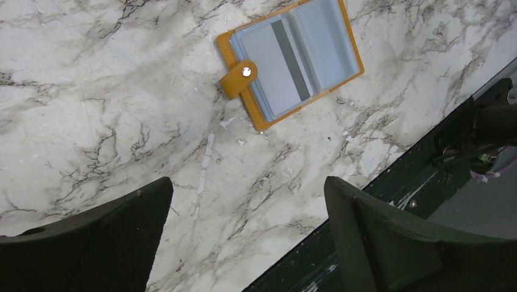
What is the real-world size of the grey credit card at its longest? about 8.8 centimetres
If I'm looking through this camera, how far away is the grey credit card? about 26.3 centimetres
